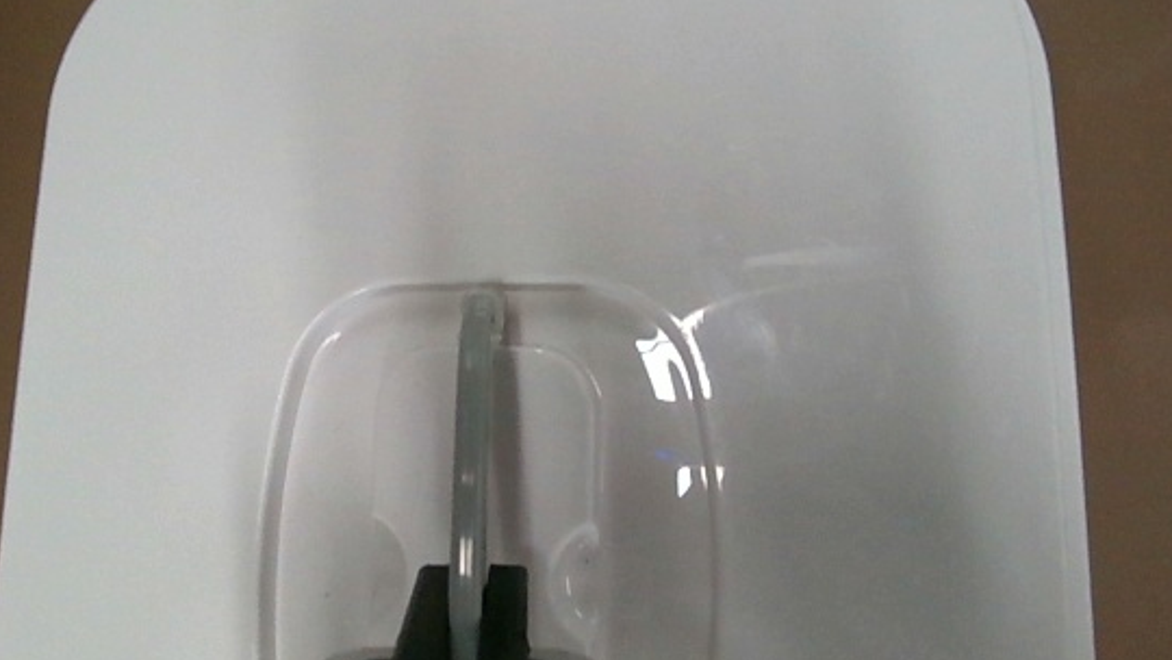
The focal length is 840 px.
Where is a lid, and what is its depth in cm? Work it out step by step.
Location: (799, 205)
Endpoints: (27, 310), (1072, 339)
Apparent size = sqrt((1072 - 27)**2 + (339 - 310)**2) = 1045 px
Real size ~ 23.1 cm
Distance from the camera = focal length * real size / apparent size = 840 * 23.1 / 1045 = 18.6 cm
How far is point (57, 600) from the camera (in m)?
0.183
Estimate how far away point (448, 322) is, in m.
0.193
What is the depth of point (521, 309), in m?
0.192
